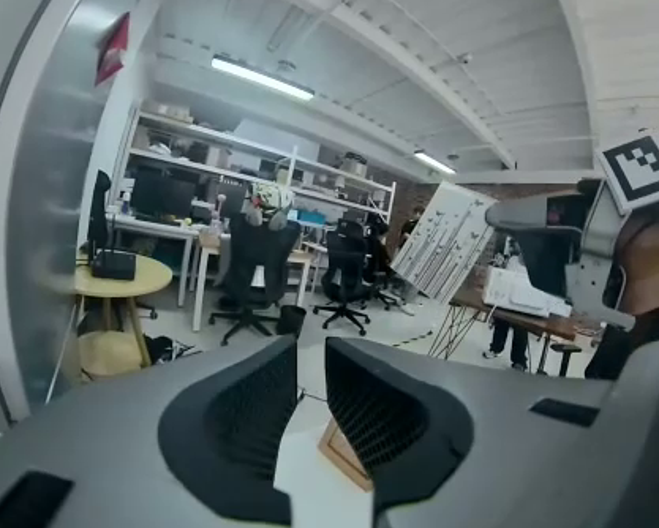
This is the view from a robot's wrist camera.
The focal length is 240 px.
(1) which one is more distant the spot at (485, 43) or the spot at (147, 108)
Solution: the spot at (147, 108)
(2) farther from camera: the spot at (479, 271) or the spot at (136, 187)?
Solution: the spot at (479, 271)
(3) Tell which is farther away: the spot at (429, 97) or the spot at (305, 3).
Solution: the spot at (429, 97)
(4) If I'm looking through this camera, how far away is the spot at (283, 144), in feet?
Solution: 13.1 ft
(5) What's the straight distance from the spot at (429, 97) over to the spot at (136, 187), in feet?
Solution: 12.0 ft
